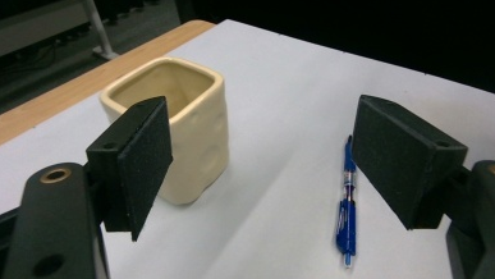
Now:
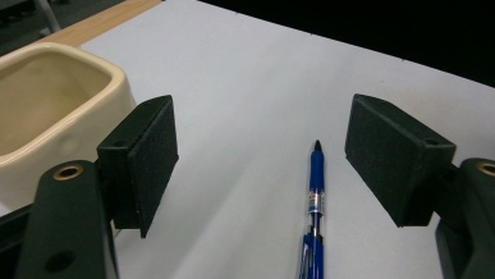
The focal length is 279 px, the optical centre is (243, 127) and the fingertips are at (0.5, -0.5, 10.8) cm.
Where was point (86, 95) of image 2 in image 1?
[185, 97]
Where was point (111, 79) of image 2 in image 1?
[214, 83]
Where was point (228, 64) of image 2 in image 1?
[274, 77]
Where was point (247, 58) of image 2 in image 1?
[289, 72]
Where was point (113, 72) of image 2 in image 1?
[215, 76]
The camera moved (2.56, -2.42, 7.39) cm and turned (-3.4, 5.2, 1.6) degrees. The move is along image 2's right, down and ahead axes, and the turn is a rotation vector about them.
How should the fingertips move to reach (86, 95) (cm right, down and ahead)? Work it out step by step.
In image 1: (185, 97)
Lens distortion: small
With the camera's turn undone = (185, 97) rotated by (3.4, -5.2, -1.6) degrees = (156, 81)
Parallax in x = 156 - 86 = 70 px
Pixels from centre = 156 - 243 = -87 px
Depth = (focal length × move right - pixels from centre × move ahead) / parallax = (279 × 2.56 - (-87) × 7.39) / 70 = (714.24 - (-642.93)) / 70 = 1357.17 / 70 = 19.4 cm
Right of the camera = (x - centre x) × depth / focal length = (86 - 243) × 19.4 / 279 = -10.9 cm
Down from the camera = (y - centre y) × depth / focal length = (95 - 127) × 19.4 / 279 = -2.2 cm
From the fingertips = (right, down, depth) - fingertips = (-10.9, -2.2, 19.4) - (0.5, -0.5, 10.8) = (-11.4, -1.7, 8.6) cm
If I closed now, would that point be between the fingertips? no
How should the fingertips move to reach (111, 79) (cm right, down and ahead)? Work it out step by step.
In image 1: (214, 83)
Lens distortion: small
With the camera's turn undone = (214, 83) rotated by (3.4, -5.2, -1.6) degrees = (186, 66)
Parallax in x = 186 - 111 = 75 px
Pixels from centre = 186 - 243 = -57 px
Depth = (focal length × move right - pixels from centre × move ahead) / parallax = (279 × 2.56 - (-57) × 7.39) / 75 = (714.24 - (-421.23)) / 75 = 1135.47 / 75 = 15.1 cm
Right of the camera = (x - centre x) × depth / focal length = (111 - 243) × 15.1 / 279 = -7.1 cm
Down from the camera = (y - centre y) × depth / focal length = (79 - 127) × 15.1 / 279 = -2.6 cm
From the fingertips = (right, down, depth) - fingertips = (-7.1, -2.6, 15.1) - (0.5, -0.5, 10.8) = (-7.6, -2.1, 4.3) cm
If I closed now, would that point be between the fingertips? no
